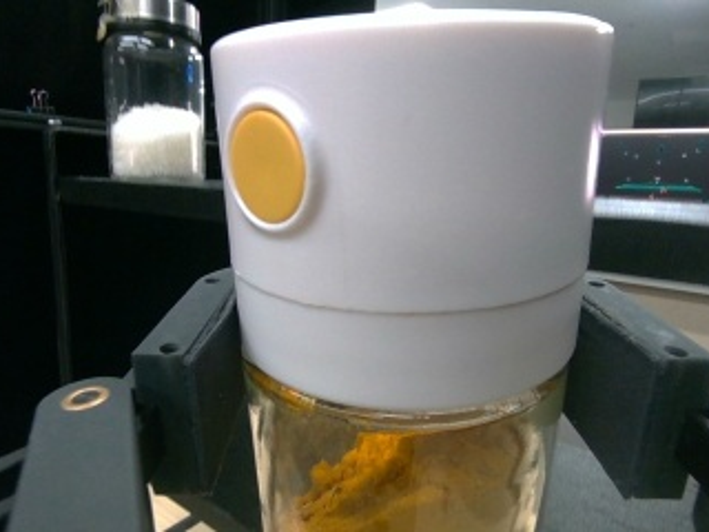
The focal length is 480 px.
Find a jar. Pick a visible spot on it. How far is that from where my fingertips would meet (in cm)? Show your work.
Where the fingertips would meet: pixel (389, 294), depth ≈ 11.2 cm
Jar: pixel (153, 94), depth ≈ 24.6 cm
Forward = object depth − fingertip depth = 24.6 − 11.2 = 13.4 cm
Right of the fingertips ≈ -11.0 cm
Down from the fingertips ≈ -9.5 cm
Total distance = √(forward² + right² + down²) = √(13.4² + (-11.0)² + (-9.5)²) = 19.8 cm
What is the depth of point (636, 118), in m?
4.425
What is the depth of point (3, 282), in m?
0.998
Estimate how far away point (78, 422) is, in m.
0.065
